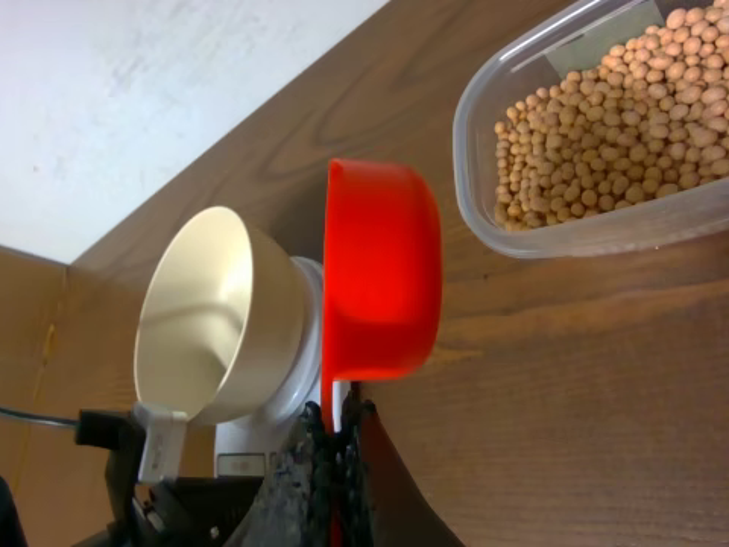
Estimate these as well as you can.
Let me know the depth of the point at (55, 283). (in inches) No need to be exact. approximately 39 inches
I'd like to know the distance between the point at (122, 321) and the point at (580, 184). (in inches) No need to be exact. approximately 27 inches
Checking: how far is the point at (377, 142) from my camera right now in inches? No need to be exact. approximately 17 inches
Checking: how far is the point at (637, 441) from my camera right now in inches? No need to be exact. approximately 9 inches
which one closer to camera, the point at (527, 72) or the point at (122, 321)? the point at (527, 72)
